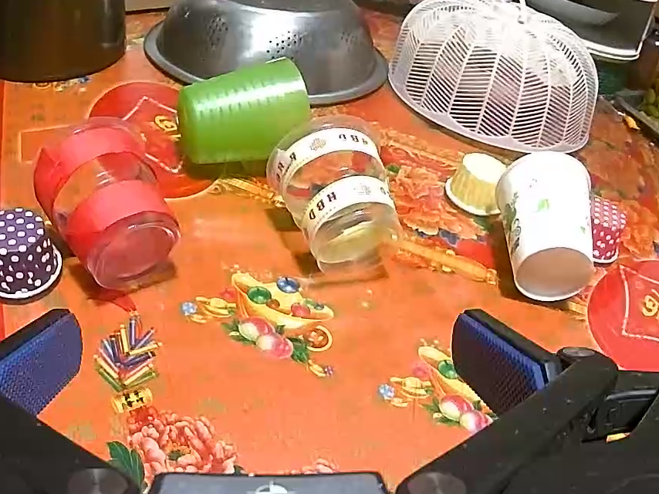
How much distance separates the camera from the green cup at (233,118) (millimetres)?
About 384 millimetres.
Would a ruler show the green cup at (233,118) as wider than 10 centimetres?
No.
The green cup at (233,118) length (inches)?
About 3.5 inches.
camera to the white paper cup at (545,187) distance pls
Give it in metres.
About 0.337 metres.
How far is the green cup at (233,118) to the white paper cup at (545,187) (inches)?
About 8.3 inches.
